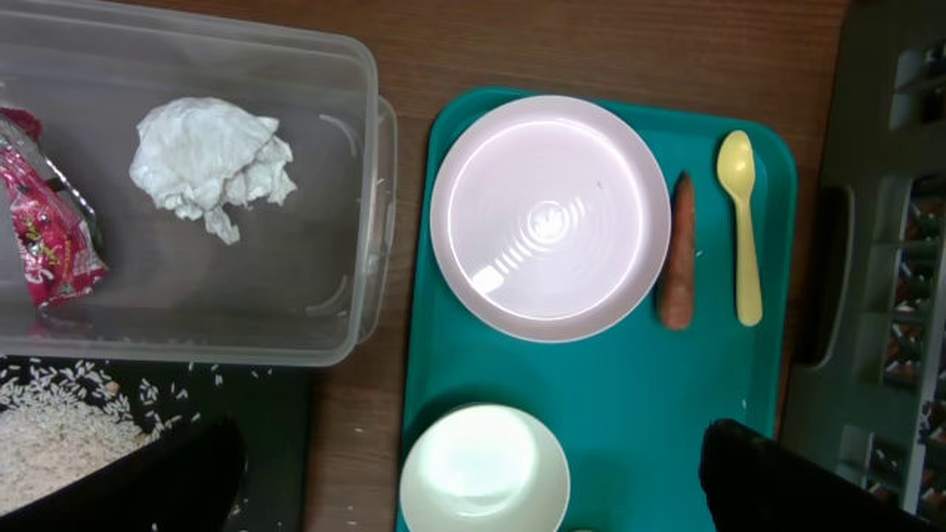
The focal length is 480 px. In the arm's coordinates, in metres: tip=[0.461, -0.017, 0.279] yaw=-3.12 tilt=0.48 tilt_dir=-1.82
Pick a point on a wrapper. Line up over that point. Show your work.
Wrapper: pixel (53, 229)
Where the gripper would land: (422, 311)
Gap right in the picture ≈ -0.235 m
Gap up in the picture ≈ 0.054 m
Picture right, in the arm's axes = (cos(yaw), sin(yaw)) = (cos(-3.12), sin(-3.12)) = (-1.000, -0.022)
Picture up, in the arm's axes = (-sin(yaw), cos(yaw)) = (0.022, -1.000)
Move = gap right × picture right + gap up × picture up = -0.235 × (-1.000, -0.022) + 0.054 × (0.022, -1.000) = (0.236, -0.049) m
New position = tip + move = (0.461, -0.017) + (0.236, -0.049) = (0.697, -0.066) m
Length of the move = √(0.236² + (-0.049)²) = 0.241 m
Lined up before the move (within 0.02 m)? 0.241 ≥ 0.02, so no
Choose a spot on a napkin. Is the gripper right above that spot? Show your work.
Napkin: pixel (210, 160)
Where the gripper would land: (422, 311)
Gap right in the picture ≈ -0.140 m
Gap up in the picture ≈ 0.101 m
Picture right, in the arm's axes = (cos(yaw), sin(yaw)) = (cos(-3.12), sin(-3.12)) = (-1.000, -0.022)
Picture up, in the arm's axes = (-sin(yaw), cos(yaw)) = (0.022, -1.000)
Move = gap right × picture right + gap up × picture up = -0.140 × (-1.000, -0.022) + 0.101 × (0.022, -1.000) = (0.142, -0.098) m
New position = tip + move = (0.461, -0.017) + (0.142, -0.098) = (0.603, -0.115) m
Length of the move = √(0.142² + (-0.098)²) = 0.173 m
Lined up (within 0.02 m)? 0.173 ≥ 0.02, so no
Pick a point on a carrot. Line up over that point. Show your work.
Carrot: pixel (679, 253)
Where the gripper would land: (422, 311)
Gap right in the picture ≈ 0.199 m
Gap up in the picture ≈ 0.047 m
Picture right, in the arm's axes = (cos(yaw), sin(yaw)) = (cos(-3.12), sin(-3.12)) = (-1.000, -0.022)
Picture up, in the arm's axes = (-sin(yaw), cos(yaw)) = (0.022, -1.000)
Move = gap right × picture right + gap up × picture up = 0.199 × (-1.000, -0.022) + 0.047 × (0.022, -1.000) = (-0.198, -0.051) m
New position = tip + move = (0.461, -0.017) + (-0.198, -0.051) = (0.263, -0.068) m
Length of the move = √((-0.198)² + (-0.051)²) = 0.204 m
Lined up before the move (within 0.02 m)? 0.204 ≥ 0.02, so no
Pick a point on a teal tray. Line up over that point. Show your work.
Teal tray: pixel (649, 414)
Where the gripper would land: (422, 311)
Gap right in the picture ≈ 0.187 m
Gap up in the picture ≈ -0.086 m
Picture right, in the arm's axes = (cos(yaw), sin(yaw)) = (cos(-3.12), sin(-3.12)) = (-1.000, -0.022)
Picture up, in the arm's axes = (-sin(yaw), cos(yaw)) = (0.022, -1.000)
Move = gap right × picture right + gap up × picture up = 0.187 × (-1.000, -0.022) + (-0.086) × (0.022, -1.000) = (-0.189, 0.082) m
New position = tip + move = (0.461, -0.017) + (-0.189, 0.082) = (0.272, 0.065) m
Length of the move = √((-0.189)² + 0.082²) = 0.206 m
Lined up before the move (within 0.02 m)? 0.206 ≥ 0.02, so no
